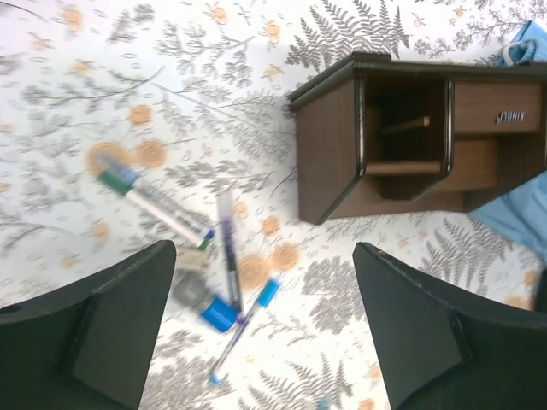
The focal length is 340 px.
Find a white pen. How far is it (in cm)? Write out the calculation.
Position in the image: (219, 371)
Edges: (212, 382), (275, 280)
Size in pixels = sqrt((275 - 212)**2 + (382 - 280)**2) = 120 px
Real size ~ 12.5 cm
Depth = focal length * real size / size in pixels = 340 * 12.5 / 120 = 35.4 cm
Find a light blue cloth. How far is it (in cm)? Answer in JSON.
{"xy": [517, 213], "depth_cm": 42.1}
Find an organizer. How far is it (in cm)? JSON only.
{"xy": [397, 137], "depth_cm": 31.2}
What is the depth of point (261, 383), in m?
0.367
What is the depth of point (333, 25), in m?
0.372
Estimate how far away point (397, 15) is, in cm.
39.0
